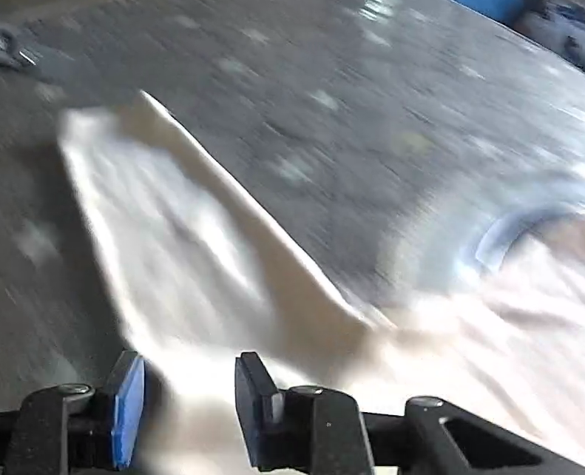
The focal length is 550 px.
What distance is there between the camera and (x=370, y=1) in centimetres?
61.5

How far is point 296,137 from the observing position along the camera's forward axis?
37.2 centimetres

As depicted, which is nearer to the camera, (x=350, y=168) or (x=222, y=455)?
(x=222, y=455)

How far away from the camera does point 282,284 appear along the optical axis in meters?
0.273

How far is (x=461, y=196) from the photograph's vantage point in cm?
35.2

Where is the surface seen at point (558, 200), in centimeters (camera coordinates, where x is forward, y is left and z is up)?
(37.2, -19.8, 2.6)

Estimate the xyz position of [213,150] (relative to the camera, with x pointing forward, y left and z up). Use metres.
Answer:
(0.348, 0.050, 0.056)

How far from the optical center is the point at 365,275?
0.288 metres

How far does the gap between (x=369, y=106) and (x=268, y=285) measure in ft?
0.684

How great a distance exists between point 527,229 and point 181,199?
0.221m

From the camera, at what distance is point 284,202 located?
0.320m

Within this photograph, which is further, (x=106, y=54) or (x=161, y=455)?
(x=106, y=54)

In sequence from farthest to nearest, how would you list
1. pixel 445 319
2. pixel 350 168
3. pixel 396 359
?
pixel 350 168 > pixel 445 319 > pixel 396 359

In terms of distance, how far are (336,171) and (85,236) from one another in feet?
0.528

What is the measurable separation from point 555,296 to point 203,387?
0.208 metres

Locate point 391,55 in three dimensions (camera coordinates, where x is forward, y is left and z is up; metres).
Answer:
(0.502, -0.099, 0.171)

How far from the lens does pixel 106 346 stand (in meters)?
0.230

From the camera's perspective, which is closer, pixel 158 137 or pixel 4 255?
pixel 4 255

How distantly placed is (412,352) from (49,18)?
46.6 centimetres

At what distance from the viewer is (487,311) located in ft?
0.913

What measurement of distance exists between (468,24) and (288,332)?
0.518m

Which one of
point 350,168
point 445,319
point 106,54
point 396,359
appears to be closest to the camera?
point 396,359

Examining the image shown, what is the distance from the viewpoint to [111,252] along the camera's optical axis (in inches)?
10.57
